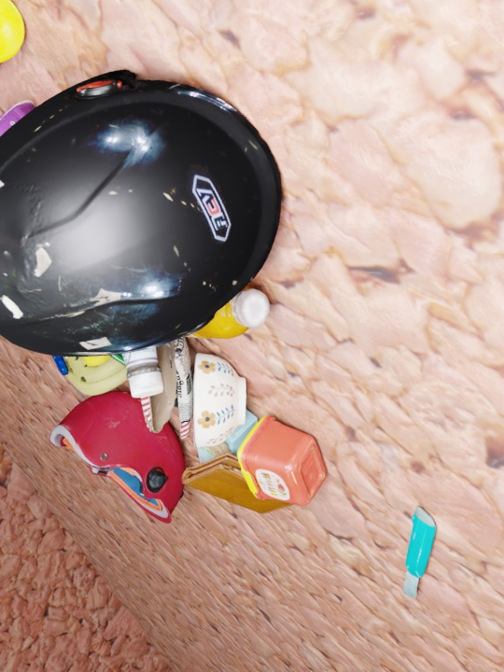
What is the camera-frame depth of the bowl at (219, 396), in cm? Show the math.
Opposite edges: (213, 355), (212, 446)
Real size across the line of sight ≈ 11.0 cm
Size in the image = √((213 - 212)² + (446 - 355)²) = 91 px
Focal length ≈ 860 px
Distance from the camera = focal length · real size / size in the image = 860 · 11.0 / 91 = 104.0 cm
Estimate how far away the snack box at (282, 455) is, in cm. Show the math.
Opposite edges: (240, 447), (321, 484)
Real size across the line of sight ≈ 10.6 cm
Size in the image = √((321 - 240)² + (484 - 447)²) = 89 px
Distance from the camera = focal length · real size / size in the image = 860 · 10.6 / 89 = 102.4 cm
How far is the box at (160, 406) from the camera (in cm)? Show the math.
Opposite edges: (170, 342), (160, 431)
Real size across the line of sight ≈ 10.8 cm
Size in the image = √((170 - 160)² + (431 - 342)²) = 90 px
Distance from the camera = focal length · real size / size in the image = 860 · 10.8 / 90 = 103.2 cm
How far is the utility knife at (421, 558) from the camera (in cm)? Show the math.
Opposite edges: (425, 510), (411, 598)
Real size across the line of sight ≈ 10.1 cm
Size in the image = √((425 - 411)² + (598 - 510)²) = 89 px
Distance from the camera = focal length · real size / size in the image = 860 · 10.1 / 89 = 97.6 cm
